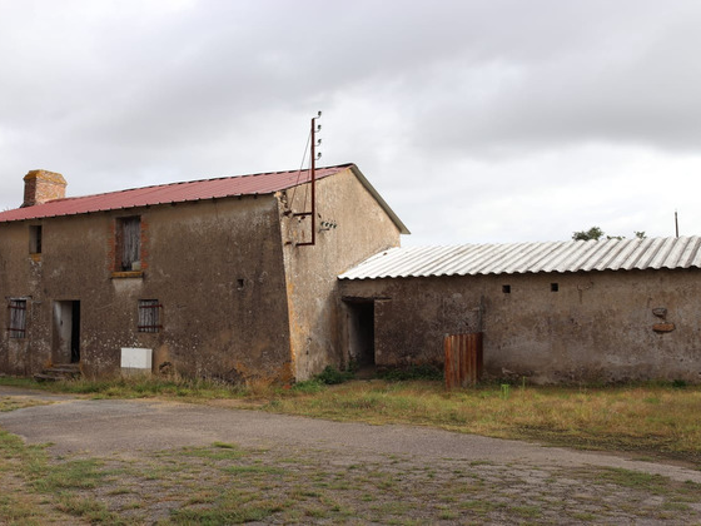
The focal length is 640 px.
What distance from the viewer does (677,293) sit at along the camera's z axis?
13309 mm

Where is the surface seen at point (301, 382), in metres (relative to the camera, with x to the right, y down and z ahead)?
(-1.11, 2.67, 14.32)

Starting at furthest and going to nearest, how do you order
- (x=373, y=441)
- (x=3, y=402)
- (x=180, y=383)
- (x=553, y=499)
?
(x=180, y=383)
(x=3, y=402)
(x=373, y=441)
(x=553, y=499)

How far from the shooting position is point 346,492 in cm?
569

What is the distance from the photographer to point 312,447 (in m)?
7.99

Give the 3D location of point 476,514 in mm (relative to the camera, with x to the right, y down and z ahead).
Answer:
(981, 1961, 5061)

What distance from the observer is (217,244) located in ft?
49.1

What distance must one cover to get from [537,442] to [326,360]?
8.00m

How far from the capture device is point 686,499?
18.2 ft

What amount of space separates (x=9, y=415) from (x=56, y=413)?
0.77 m

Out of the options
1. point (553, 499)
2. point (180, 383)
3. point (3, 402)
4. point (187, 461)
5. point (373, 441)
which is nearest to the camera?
point (553, 499)

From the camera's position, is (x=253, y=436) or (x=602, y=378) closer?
(x=253, y=436)

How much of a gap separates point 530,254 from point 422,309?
3.08m

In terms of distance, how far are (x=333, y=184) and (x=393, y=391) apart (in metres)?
5.97

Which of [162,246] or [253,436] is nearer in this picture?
[253,436]

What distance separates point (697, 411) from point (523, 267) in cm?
535

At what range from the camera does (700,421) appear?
9238 millimetres

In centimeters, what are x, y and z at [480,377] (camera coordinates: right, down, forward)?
(294, 261, 1475)

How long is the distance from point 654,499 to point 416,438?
3.60 m

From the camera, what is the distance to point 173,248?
15.6 meters

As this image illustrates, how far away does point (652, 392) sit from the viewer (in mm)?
12381

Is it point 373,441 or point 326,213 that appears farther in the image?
point 326,213

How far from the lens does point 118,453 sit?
7.53m
